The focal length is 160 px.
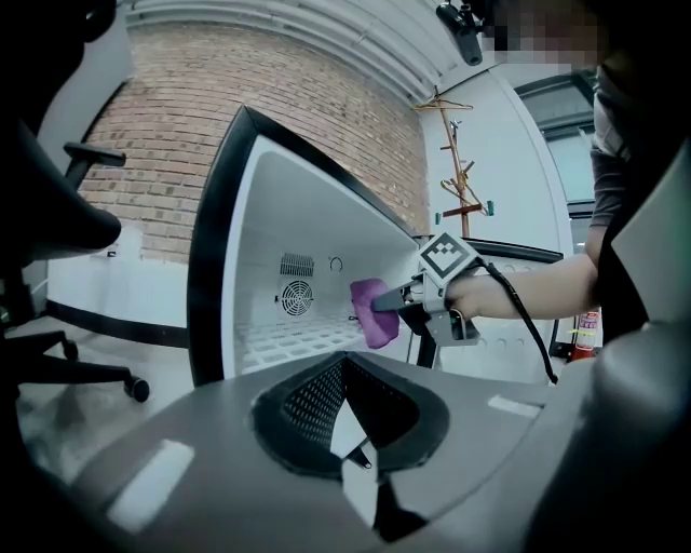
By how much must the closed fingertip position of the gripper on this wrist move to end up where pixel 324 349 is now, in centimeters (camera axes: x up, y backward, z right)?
(-5.0, -10.3, -3.6)

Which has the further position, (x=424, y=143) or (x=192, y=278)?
(x=424, y=143)

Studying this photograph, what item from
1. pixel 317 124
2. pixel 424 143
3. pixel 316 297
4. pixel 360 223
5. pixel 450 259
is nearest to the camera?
pixel 450 259

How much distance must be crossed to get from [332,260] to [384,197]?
907 mm

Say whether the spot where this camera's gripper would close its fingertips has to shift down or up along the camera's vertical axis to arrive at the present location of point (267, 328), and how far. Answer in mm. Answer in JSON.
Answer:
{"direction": "down", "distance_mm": 50}

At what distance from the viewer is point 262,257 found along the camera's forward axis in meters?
0.31

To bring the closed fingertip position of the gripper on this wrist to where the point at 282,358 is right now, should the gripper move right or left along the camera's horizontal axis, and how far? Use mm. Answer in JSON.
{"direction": "left", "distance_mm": 81}

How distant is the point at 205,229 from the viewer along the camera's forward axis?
0.08 meters

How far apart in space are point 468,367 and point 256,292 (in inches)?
19.48

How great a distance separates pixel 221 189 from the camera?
0.268 ft

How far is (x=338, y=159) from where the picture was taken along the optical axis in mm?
898

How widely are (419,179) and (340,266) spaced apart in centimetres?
144.3

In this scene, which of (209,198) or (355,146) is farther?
(355,146)

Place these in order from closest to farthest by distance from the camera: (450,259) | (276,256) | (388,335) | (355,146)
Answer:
(450,259), (388,335), (276,256), (355,146)

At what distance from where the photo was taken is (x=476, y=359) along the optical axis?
29.2 cm

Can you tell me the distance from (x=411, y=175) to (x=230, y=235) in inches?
64.28

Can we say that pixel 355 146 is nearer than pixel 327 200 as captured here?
No

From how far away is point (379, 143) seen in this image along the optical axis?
1.08 m

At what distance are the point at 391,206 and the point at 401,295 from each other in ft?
3.52

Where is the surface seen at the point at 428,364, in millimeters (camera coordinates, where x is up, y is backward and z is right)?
(-205, -320, 189)

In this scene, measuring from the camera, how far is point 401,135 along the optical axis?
122.6 centimetres

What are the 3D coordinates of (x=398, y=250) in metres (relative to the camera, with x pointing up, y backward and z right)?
(0.059, -0.383, 0.132)

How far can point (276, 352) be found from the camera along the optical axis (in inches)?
7.29

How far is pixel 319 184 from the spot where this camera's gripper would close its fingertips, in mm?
154

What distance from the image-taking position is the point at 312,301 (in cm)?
39.4

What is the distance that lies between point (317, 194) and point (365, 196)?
59 mm

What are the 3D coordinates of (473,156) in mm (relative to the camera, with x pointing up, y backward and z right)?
(1043, -1023, 1133)
